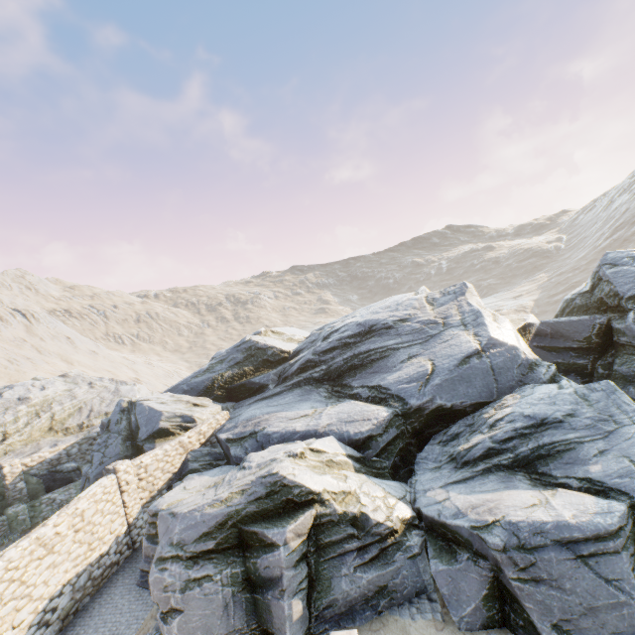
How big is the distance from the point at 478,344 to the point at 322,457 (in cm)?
756

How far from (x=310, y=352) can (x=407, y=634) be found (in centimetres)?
1317

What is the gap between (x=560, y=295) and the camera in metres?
68.4

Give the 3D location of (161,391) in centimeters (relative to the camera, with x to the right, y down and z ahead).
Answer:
(-3415, 1615, 6938)

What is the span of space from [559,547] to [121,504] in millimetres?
13616

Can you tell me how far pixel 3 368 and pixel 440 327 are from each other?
65.2 meters

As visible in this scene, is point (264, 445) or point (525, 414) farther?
point (264, 445)

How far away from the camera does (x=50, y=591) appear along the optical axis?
901cm

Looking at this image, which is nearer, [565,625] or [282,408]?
[565,625]

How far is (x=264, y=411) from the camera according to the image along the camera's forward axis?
624 inches

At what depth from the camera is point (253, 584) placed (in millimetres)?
7539

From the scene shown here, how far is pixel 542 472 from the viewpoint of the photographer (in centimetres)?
809

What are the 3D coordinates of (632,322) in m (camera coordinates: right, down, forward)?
(11.31, 0.20, 11.40)

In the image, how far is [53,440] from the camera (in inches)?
819

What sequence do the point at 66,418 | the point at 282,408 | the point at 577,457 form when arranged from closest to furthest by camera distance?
the point at 577,457
the point at 282,408
the point at 66,418

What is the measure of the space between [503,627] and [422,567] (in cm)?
186

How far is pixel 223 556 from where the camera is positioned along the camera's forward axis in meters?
7.79

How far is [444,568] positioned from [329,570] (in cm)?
273

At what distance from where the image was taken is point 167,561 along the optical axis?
7.68 metres

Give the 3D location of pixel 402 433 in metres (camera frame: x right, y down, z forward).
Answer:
(3.12, 4.25, 11.69)

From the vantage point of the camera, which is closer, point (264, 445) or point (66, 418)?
point (264, 445)

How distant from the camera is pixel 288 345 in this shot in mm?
23812

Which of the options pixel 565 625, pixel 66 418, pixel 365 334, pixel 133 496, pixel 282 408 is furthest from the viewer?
pixel 66 418
